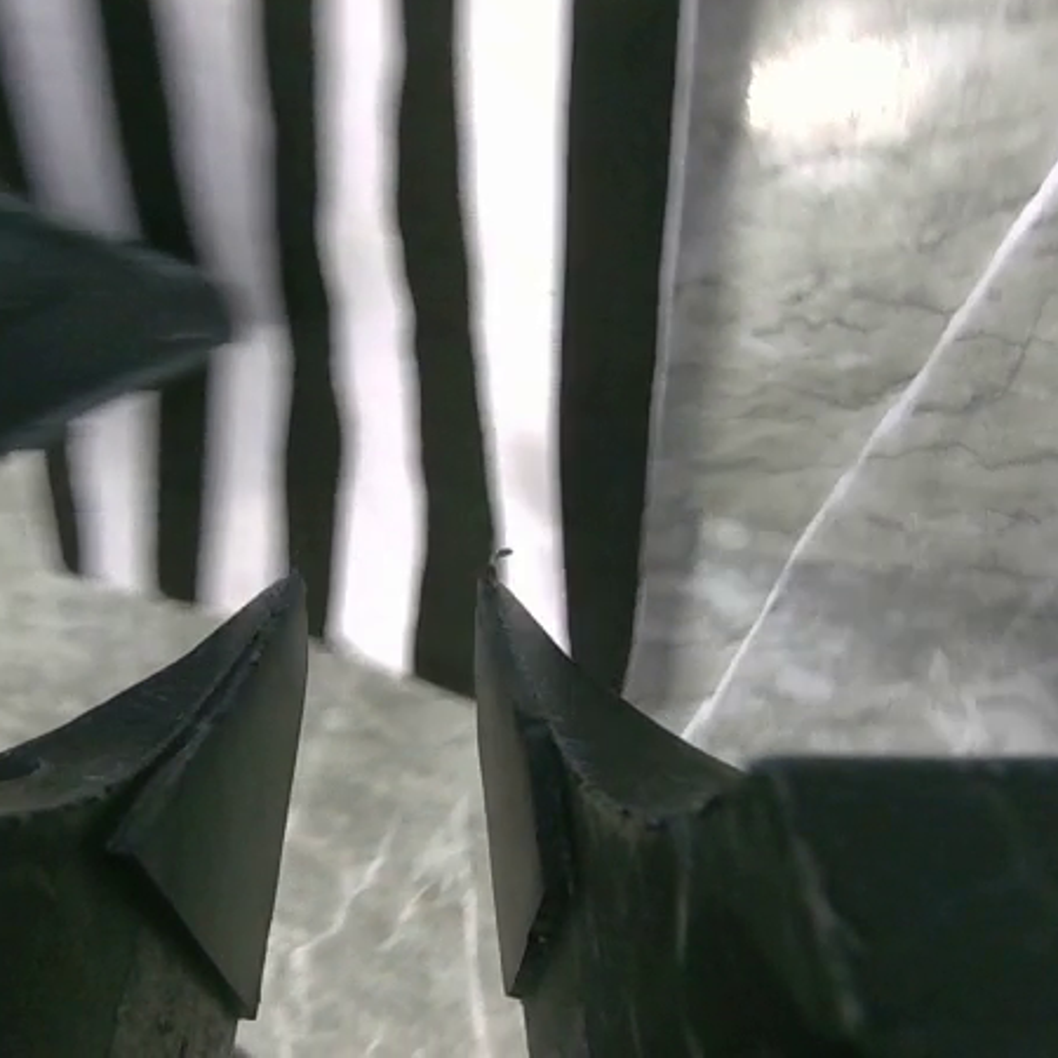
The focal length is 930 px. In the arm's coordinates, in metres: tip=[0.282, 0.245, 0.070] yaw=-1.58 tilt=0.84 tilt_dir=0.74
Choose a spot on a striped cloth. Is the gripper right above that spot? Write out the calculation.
Striped cloth: pixel (398, 130)
Where the gripper would land: (556, 518)
Error right in the picture ≈ -0.038 m
Error up in the picture ≈ 0.076 m
Picture right, in the arm's axes = (cos(yaw), sin(yaw)) = (cos(-1.58), sin(-1.58)) = (-0.009, -1.000)
Picture up, in the arm's axes = (-sin(yaw), cos(yaw)) = (1.000, -0.009)
Move = error right × picture right + error up × picture up = -0.038 × (-0.009, -1.000) + 0.076 × (1.000, -0.009) = (0.076, 0.037) m
Goal = tip + move = (0.282, 0.245) + (0.076, 0.037) = (0.358, 0.282) m
Distance to move = √(0.076² + 0.037²) = 0.085 m
Lined up (within 0.02 m)? 0.085 ≥ 0.02, so no
